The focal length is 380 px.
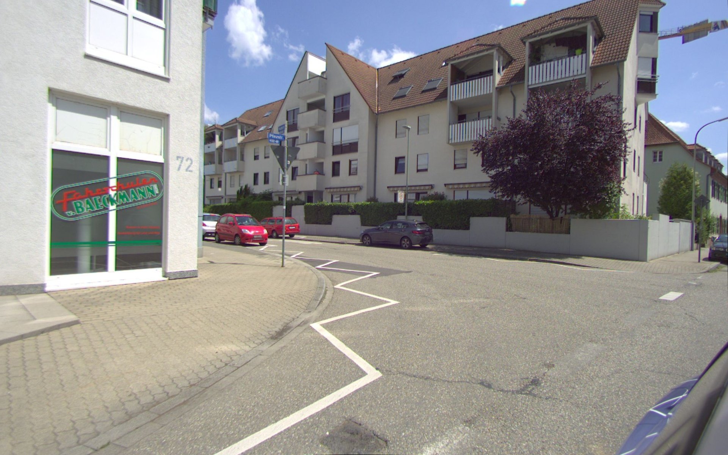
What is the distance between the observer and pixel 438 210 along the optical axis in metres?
22.0

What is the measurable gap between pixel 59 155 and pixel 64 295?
2368 mm

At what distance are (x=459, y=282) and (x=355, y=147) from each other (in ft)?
75.1

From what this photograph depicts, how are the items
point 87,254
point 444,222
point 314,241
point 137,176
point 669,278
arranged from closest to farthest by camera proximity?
point 87,254
point 137,176
point 669,278
point 444,222
point 314,241

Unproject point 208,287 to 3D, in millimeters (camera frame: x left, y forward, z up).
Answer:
(2909, 7262, -1187)

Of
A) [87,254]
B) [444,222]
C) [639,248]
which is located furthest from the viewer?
[444,222]

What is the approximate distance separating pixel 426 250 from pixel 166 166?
1268 cm

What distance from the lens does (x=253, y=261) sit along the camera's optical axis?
11.5m

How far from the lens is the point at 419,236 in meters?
18.8

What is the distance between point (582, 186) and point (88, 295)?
59.2 ft

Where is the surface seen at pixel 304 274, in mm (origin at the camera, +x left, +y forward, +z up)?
(1339, 9212, -1211)

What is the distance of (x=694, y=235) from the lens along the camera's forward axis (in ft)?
83.8

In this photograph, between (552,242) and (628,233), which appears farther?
(552,242)

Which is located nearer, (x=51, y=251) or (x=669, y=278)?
(x=51, y=251)

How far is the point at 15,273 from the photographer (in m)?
6.10

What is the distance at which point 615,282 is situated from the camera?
31.1ft

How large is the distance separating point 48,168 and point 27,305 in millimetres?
2352

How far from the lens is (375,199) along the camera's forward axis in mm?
28838

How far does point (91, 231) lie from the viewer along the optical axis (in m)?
6.99

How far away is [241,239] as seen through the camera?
17.7 m

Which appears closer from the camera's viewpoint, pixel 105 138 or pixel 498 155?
pixel 105 138

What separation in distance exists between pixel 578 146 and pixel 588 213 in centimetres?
291

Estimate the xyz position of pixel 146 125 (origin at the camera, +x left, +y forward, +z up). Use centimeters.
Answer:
(431, 763, 190)
